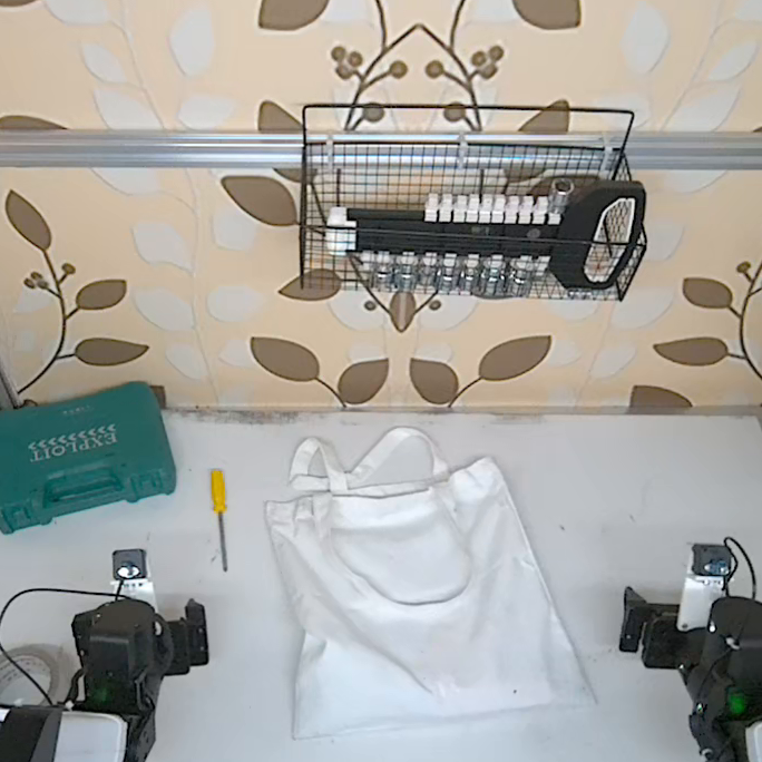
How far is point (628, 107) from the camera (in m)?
0.905
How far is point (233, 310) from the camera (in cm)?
112.3
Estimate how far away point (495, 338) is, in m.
1.168
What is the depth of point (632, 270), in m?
0.874
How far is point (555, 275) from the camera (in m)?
0.892
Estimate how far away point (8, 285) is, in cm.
109.5
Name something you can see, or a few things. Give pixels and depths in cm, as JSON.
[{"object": "black socket bit holder", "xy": [586, 235], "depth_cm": 85.8}]
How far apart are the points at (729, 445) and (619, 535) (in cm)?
25.4
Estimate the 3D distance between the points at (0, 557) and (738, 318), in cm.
105.2
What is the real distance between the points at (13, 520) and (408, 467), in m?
0.533
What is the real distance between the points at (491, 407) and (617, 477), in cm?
21.3
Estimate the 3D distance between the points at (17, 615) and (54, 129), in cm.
55.3
